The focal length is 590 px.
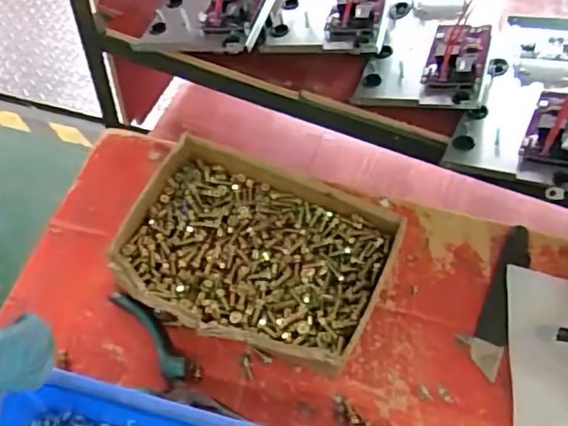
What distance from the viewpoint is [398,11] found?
3.293 feet

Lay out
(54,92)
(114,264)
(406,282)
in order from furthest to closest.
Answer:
(54,92), (406,282), (114,264)

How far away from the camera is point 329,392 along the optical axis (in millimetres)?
465

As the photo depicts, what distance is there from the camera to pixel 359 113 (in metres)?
0.90

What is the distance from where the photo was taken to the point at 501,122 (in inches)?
32.96

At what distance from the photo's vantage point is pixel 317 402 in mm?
462

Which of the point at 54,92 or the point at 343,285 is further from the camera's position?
the point at 54,92

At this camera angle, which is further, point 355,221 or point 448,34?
point 448,34

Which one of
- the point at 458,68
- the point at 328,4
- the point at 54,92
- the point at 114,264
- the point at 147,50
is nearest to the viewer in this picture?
the point at 114,264

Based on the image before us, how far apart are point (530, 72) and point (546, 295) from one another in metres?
0.51

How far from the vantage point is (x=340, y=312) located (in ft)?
1.55

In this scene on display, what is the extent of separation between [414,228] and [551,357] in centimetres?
15.8

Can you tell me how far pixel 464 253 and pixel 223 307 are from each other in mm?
225

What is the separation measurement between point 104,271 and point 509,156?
542 millimetres

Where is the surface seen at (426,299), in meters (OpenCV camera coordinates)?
(0.123, 0.075, 0.513)

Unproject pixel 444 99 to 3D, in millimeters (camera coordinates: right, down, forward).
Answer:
(224, -159, 828)

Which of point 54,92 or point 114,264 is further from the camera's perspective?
point 54,92

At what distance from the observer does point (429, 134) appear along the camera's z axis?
0.87m

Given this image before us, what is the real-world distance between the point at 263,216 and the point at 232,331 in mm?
125

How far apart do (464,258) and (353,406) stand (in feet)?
0.57

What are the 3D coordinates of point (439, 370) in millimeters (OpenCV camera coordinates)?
(125, 127, 480)

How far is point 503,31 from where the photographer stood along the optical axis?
1.00 meters

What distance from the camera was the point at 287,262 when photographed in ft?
1.66
